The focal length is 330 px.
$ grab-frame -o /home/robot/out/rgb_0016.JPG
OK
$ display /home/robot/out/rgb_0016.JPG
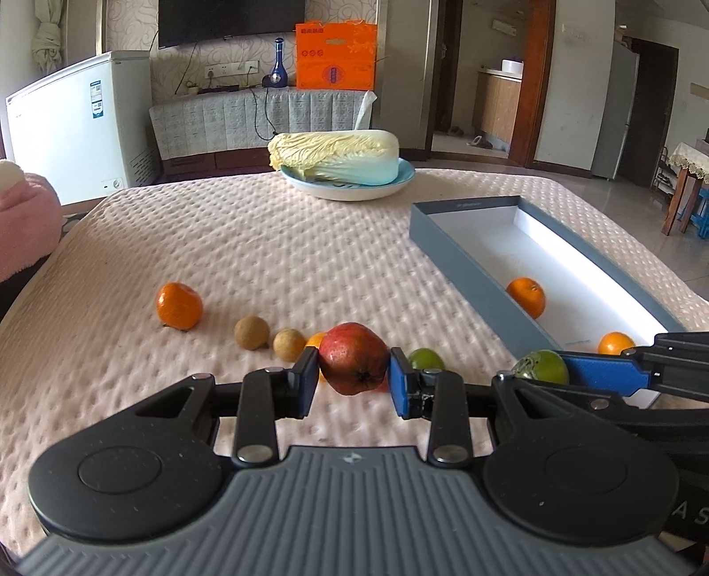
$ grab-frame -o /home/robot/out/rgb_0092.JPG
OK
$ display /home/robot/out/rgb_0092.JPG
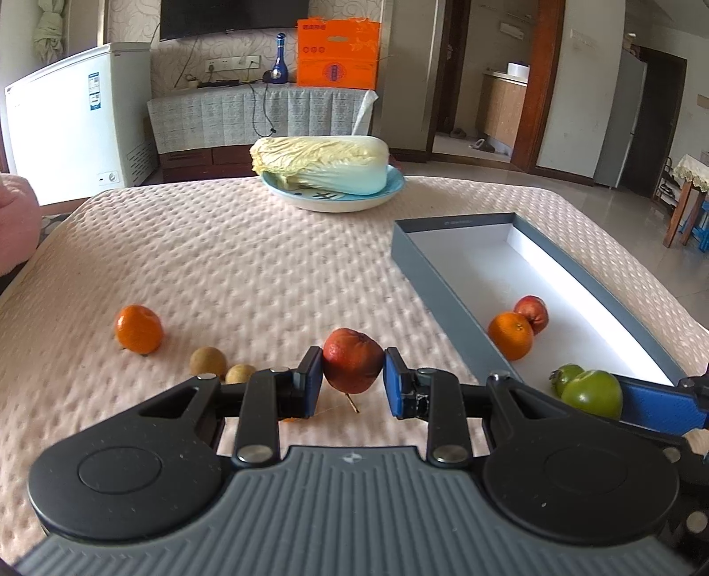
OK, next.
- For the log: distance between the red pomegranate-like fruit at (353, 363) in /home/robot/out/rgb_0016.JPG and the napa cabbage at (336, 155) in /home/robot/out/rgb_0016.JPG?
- Estimated: 371 millimeters.
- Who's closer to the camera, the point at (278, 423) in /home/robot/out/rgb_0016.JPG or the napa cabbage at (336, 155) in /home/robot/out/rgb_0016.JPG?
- The point at (278, 423) in /home/robot/out/rgb_0016.JPG sits closer.
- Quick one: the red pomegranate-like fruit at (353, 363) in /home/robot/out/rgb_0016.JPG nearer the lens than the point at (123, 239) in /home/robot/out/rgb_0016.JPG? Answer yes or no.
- yes
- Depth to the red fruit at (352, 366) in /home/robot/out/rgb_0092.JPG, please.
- Somewhere near 137 millimeters.
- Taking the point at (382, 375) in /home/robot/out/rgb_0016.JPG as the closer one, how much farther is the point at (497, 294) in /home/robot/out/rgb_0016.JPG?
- By about 96 millimeters.
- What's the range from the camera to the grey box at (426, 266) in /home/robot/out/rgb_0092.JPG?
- Approximately 278 millimeters.
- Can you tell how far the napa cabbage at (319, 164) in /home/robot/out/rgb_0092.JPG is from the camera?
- 421 millimeters.
